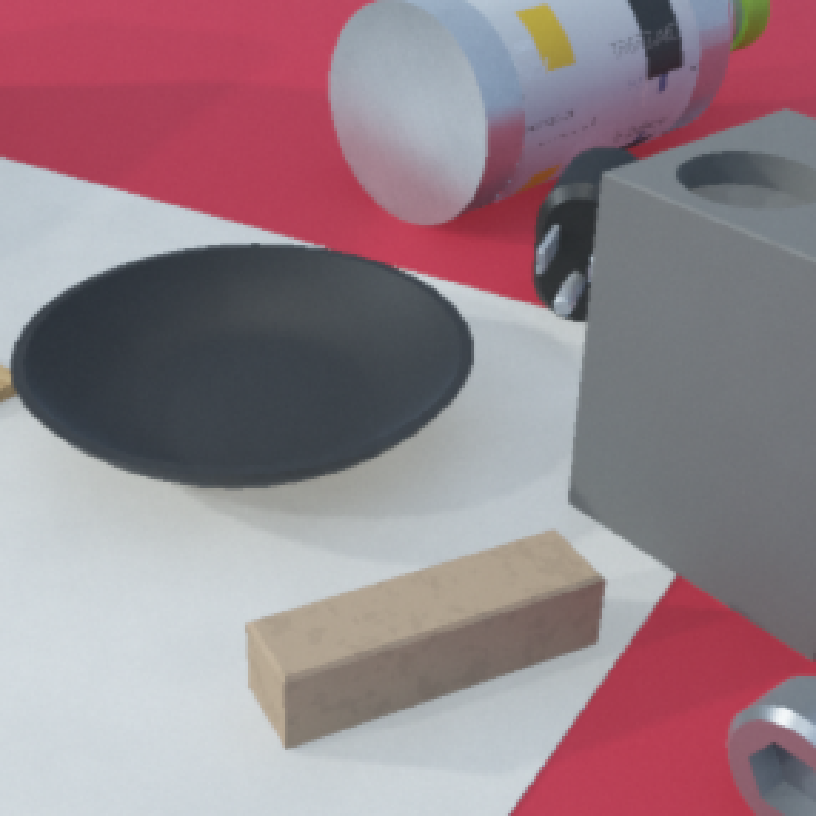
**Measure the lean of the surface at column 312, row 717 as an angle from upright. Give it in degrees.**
0

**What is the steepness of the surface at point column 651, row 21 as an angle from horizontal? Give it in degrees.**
57

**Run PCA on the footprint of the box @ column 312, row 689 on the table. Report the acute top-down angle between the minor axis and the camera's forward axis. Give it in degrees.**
28

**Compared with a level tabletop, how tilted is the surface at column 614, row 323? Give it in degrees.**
90

